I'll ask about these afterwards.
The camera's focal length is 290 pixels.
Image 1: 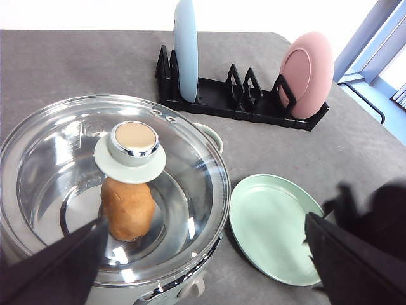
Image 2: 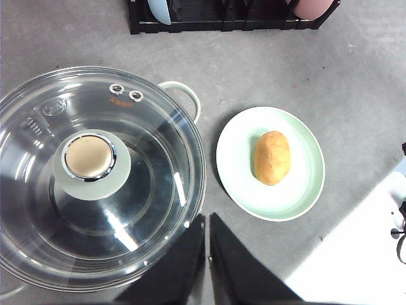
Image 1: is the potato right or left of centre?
Left.
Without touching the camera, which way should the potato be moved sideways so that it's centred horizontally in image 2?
Left.
